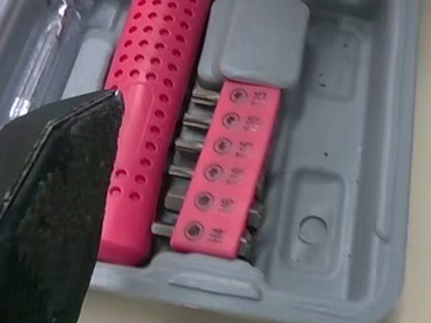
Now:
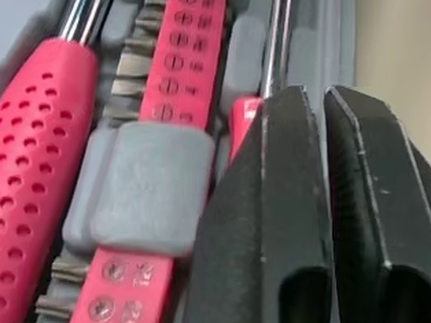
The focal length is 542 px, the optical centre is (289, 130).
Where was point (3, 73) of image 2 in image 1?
out of view
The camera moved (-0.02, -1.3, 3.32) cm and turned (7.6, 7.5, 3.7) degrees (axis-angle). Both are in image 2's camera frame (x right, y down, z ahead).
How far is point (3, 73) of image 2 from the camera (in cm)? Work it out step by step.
Match in image 1: out of view, so can't triangulate
Depth ≈ 12.4 cm
